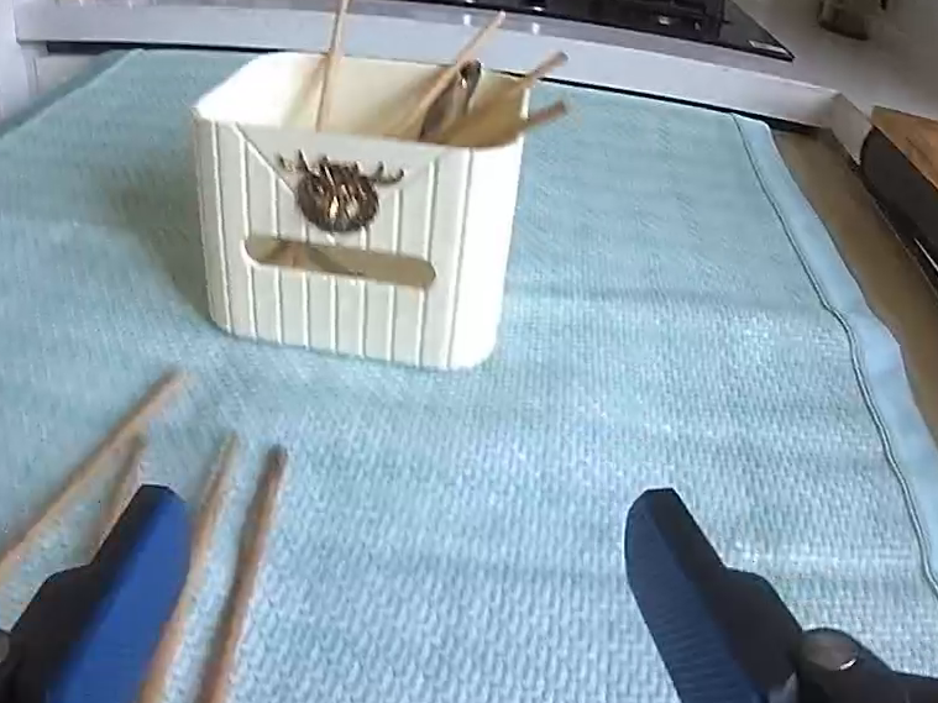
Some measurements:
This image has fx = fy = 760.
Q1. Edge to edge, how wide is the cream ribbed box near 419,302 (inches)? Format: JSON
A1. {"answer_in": 6.1}

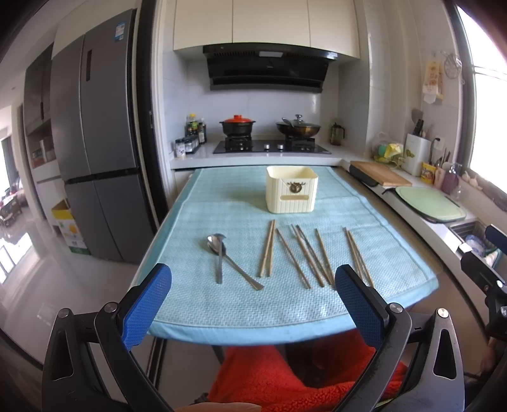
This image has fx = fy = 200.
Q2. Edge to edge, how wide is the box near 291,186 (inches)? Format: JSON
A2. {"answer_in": 6.5}

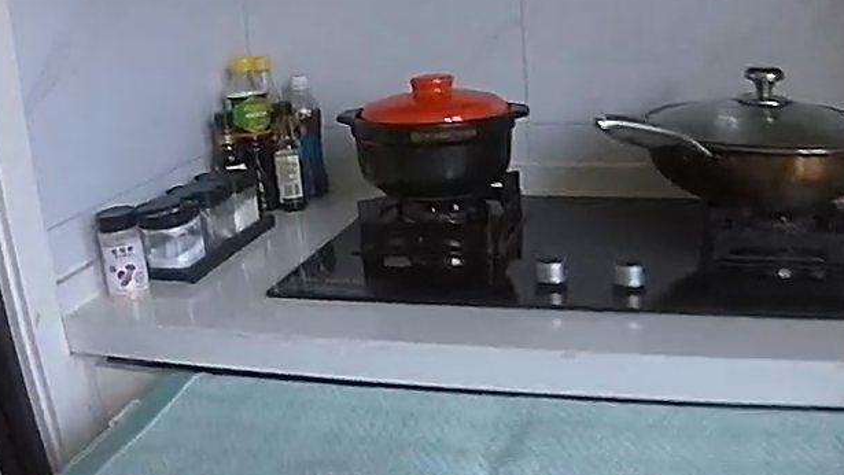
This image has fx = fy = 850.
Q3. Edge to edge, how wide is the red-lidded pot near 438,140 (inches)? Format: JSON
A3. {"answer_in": 8.5}

